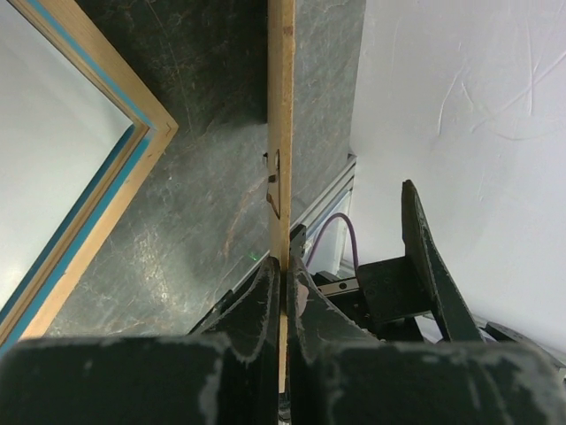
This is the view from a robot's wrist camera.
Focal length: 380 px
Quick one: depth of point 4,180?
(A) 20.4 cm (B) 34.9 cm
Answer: A
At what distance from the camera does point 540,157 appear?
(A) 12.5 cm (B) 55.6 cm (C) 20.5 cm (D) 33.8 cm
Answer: B
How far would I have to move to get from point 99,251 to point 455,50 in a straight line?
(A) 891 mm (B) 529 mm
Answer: B
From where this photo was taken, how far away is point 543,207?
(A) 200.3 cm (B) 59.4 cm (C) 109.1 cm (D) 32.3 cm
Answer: B
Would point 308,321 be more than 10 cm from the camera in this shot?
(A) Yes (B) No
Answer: B
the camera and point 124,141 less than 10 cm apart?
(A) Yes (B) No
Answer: B
